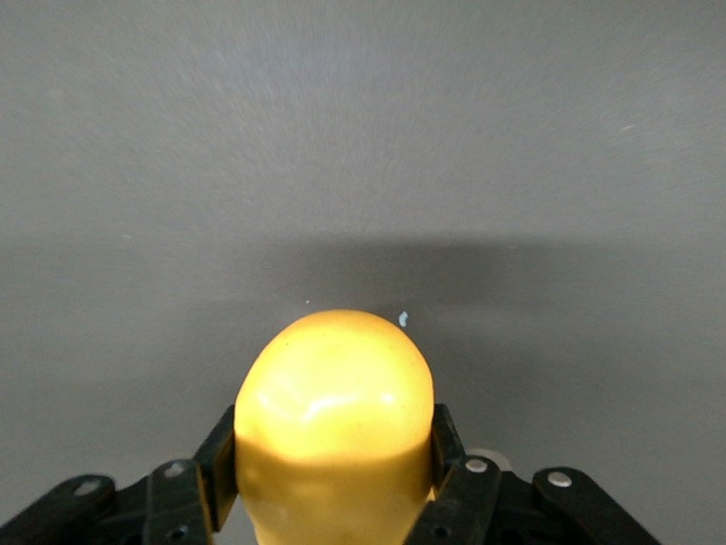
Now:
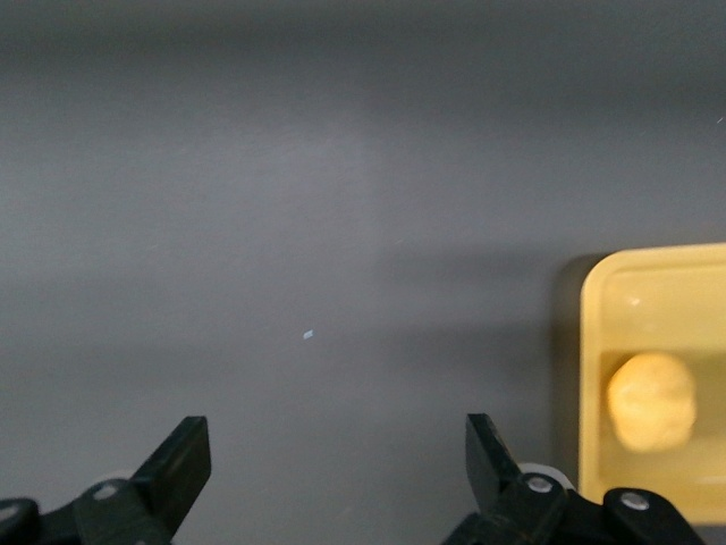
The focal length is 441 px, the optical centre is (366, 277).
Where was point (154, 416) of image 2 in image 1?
[55, 452]
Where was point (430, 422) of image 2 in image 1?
[674, 481]
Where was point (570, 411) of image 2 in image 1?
out of view
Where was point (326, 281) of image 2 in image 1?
[500, 153]
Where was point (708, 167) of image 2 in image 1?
out of view
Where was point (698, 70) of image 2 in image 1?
out of view
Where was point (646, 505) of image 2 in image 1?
on the gripper
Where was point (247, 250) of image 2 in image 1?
[320, 61]
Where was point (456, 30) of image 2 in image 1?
out of view
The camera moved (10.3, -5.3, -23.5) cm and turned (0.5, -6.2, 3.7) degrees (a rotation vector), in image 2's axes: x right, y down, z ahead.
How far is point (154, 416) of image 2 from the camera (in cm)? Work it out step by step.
In image 1: (55, 452)
Lens distortion: small
Corrected for the turn = (55, 452) rotated by (-0.5, 6.2, -3.7) degrees = (132, 462)
Disparity in y = 462 - 416 = 46 px
Pixels from centre = 462 - 277 = 185 px
Depth = (focal length * move down - pixels from centre * move ahead) / disparity = (441 * (-5.3) - 185 * (-23.5)) / 46 = (-2337.3 - (-4347.5)) / 46 = 2010.2 / 46 = 43.7 cm
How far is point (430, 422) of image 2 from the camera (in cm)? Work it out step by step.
In image 1: (674, 481)
Lens distortion: small
Corrected for the turn = (674, 481) rotated by (-0.5, 6.2, -3.7) degrees = (767, 481)
Disparity in x = 767 - 430 = 337 px
Pixels from centre = 767 - 366 = 401 px
Depth = (focal length * move right - pixels from centre * move ahead) / disparity = (441 * 10.3 - 401 * (-23.5)) / 337 = (4542.3 - (-9423.5)) / 337 = 13965.8 / 337 = 41.4 cm
